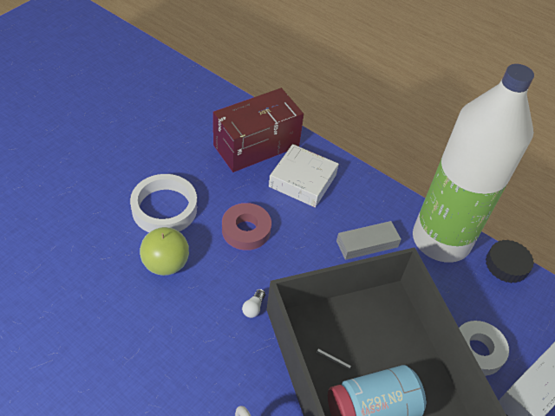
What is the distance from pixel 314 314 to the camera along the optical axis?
855mm

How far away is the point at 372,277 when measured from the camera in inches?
34.07

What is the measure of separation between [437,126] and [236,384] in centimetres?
140.6

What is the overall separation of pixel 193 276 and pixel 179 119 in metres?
0.31

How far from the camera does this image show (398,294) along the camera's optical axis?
0.89 meters

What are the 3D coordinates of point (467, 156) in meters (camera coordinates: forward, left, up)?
(0.774, -0.228, 0.062)

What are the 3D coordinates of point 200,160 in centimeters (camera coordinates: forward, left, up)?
(101.6, 12.3, 7.5)

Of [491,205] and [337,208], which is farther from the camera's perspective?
[337,208]

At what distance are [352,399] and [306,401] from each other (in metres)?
0.05

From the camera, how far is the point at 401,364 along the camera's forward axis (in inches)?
32.27

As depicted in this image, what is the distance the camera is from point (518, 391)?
0.77m

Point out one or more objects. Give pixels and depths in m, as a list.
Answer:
- bulb (253,304): 0.834 m
- cap (509,261): 0.913 m

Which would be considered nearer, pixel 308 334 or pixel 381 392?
pixel 381 392

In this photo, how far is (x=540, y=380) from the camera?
0.78 m

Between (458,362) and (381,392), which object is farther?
(458,362)

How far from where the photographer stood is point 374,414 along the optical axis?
2.365 feet

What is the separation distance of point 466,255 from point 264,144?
34.3cm

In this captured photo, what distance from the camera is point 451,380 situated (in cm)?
81.0
